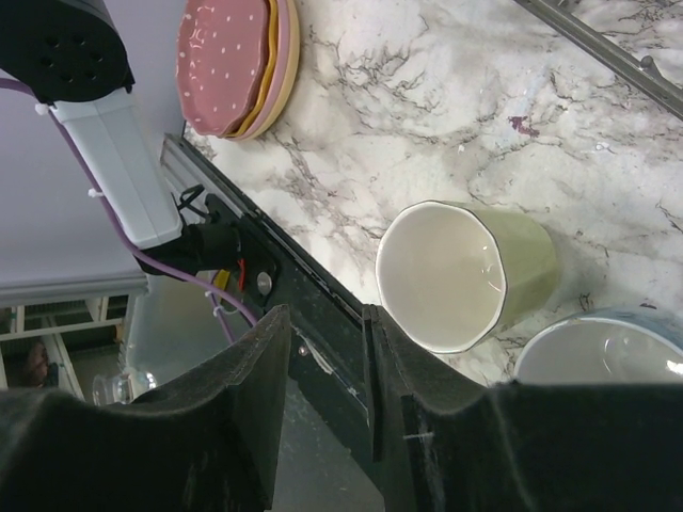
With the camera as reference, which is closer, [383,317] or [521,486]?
[521,486]

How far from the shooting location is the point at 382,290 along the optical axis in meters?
0.26

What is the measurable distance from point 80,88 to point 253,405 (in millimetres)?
277

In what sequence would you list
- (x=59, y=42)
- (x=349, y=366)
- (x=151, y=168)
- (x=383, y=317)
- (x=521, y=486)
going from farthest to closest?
(x=349, y=366), (x=151, y=168), (x=59, y=42), (x=383, y=317), (x=521, y=486)

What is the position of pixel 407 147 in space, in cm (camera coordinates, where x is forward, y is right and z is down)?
(37.5, 5.6, -10.0)

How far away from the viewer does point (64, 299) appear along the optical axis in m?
0.75

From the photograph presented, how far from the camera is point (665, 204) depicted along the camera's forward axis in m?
0.24

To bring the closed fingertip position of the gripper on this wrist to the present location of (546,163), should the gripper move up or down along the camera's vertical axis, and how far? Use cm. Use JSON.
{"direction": "up", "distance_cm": 8.6}

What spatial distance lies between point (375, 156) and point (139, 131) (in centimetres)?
20.7

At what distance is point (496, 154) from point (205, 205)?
0.45m

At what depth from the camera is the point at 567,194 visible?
28.3 cm

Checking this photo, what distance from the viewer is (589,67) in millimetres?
269

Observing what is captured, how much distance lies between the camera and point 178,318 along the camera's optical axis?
73.5cm

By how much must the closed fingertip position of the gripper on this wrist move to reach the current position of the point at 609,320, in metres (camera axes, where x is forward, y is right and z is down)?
(0.029, 0.120, 0.007)

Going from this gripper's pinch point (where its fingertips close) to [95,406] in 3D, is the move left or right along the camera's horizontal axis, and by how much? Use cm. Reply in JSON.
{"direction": "left", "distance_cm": 1.9}

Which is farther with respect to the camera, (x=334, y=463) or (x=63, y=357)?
(x=63, y=357)

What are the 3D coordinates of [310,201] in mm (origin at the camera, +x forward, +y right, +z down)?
(472, -39, -65)

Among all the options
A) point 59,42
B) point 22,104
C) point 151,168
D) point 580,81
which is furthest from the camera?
point 22,104

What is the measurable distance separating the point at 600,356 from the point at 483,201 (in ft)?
0.45

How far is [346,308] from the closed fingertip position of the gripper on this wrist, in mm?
300

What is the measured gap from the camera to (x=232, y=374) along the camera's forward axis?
0.09 meters

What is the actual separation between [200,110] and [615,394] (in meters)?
0.58

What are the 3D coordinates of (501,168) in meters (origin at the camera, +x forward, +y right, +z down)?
(0.315, 0.118, -0.069)

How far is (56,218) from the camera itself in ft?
2.27

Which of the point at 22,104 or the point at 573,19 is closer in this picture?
the point at 573,19

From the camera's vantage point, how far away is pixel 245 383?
0.09 m

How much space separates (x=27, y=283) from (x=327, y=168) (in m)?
0.60
